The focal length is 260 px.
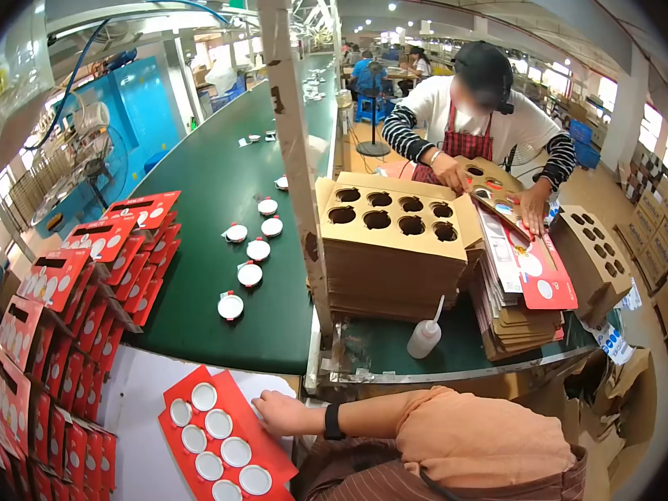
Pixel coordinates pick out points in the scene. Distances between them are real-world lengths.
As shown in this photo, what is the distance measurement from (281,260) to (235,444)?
55.2 cm

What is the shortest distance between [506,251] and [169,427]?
3.067 feet

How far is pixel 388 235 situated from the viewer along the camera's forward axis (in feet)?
1.666

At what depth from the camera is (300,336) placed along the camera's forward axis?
61.4cm

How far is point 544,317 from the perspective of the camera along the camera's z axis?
450mm

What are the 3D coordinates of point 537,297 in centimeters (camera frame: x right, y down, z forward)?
(44.2, 9.8, 42.1)

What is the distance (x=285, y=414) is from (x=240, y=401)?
16.2 cm

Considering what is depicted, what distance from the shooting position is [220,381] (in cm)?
51.6

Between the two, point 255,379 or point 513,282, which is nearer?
point 513,282

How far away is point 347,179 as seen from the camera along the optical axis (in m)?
0.659

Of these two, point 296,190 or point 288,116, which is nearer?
point 288,116

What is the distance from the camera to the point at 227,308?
0.649 meters

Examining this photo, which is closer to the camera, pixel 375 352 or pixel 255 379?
pixel 255 379

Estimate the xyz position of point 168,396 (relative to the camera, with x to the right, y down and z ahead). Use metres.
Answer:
(-0.430, 0.378, 0.484)

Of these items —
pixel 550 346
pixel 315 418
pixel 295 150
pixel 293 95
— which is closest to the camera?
pixel 293 95

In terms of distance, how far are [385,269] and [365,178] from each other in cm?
28.0

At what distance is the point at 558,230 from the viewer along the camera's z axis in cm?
65.8

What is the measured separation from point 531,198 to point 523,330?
0.389m

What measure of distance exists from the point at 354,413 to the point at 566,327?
73.4 centimetres

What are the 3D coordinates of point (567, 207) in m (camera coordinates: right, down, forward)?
(0.904, -0.174, 0.673)

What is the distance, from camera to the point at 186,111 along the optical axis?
10.050ft

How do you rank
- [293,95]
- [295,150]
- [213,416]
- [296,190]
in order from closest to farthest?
[293,95] → [295,150] → [296,190] → [213,416]

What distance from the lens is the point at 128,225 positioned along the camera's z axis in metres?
0.542
